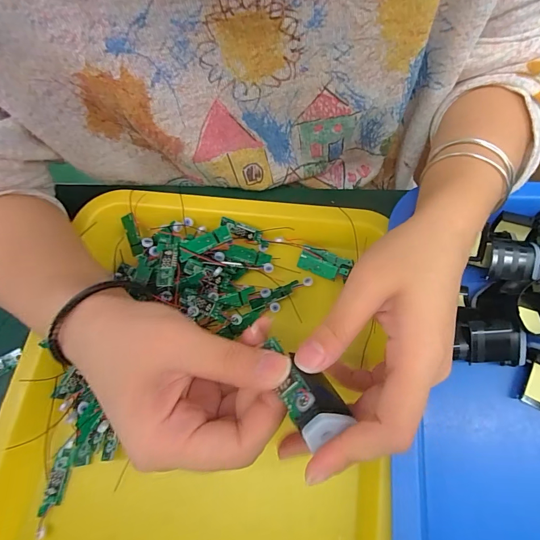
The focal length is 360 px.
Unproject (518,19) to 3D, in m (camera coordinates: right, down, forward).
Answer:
(0.162, -0.164, 0.211)

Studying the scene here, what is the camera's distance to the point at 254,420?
161mm

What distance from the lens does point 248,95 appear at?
0.244 m

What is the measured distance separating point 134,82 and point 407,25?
16.8 cm

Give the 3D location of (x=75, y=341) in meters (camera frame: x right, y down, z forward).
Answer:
(-0.088, 0.033, 0.186)

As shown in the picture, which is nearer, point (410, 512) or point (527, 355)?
point (410, 512)

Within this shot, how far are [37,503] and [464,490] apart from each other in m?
0.287

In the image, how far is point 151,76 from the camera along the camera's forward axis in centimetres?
22.7

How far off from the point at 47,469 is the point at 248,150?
269mm

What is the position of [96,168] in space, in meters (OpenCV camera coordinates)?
(-0.130, -0.080, 0.304)

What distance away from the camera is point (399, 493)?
0.206 meters

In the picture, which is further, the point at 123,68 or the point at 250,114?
the point at 250,114

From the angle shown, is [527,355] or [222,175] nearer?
[527,355]

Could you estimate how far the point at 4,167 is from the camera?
10.35 inches

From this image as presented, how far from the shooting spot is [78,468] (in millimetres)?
277

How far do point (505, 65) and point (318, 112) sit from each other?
133 millimetres

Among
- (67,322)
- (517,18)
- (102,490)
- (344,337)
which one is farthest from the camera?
(102,490)

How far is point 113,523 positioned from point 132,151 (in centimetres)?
26.4

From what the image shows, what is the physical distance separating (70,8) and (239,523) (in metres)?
0.317

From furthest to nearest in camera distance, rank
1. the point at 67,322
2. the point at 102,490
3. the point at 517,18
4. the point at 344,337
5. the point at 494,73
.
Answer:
the point at 102,490, the point at 494,73, the point at 517,18, the point at 67,322, the point at 344,337

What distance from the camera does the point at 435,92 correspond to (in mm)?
253

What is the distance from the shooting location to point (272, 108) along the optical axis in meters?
0.254

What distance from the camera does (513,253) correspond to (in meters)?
0.245
